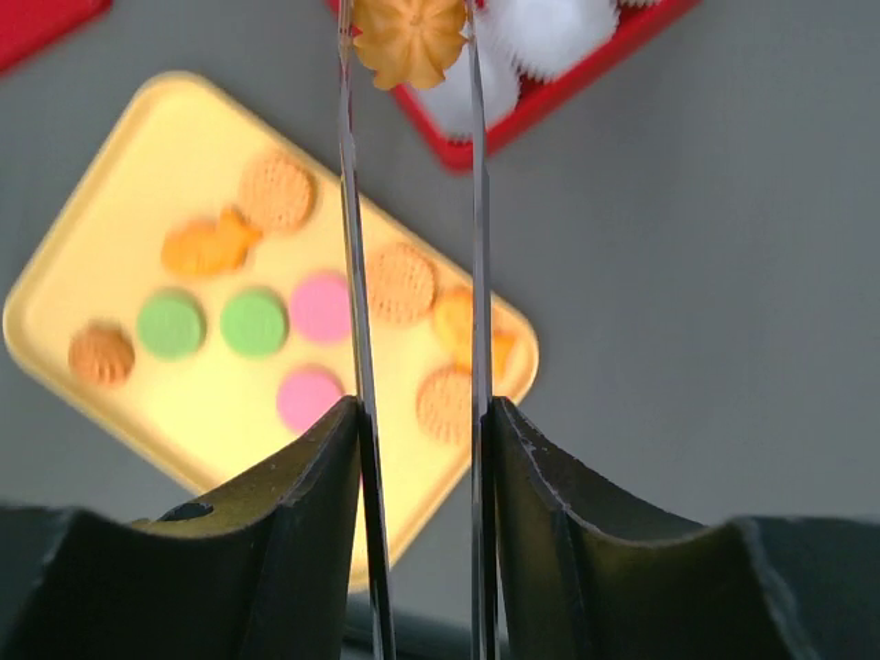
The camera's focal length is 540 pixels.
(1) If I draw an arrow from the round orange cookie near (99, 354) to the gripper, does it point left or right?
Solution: right
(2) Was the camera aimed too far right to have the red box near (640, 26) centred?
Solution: no
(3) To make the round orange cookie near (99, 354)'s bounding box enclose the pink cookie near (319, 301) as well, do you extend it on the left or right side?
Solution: right
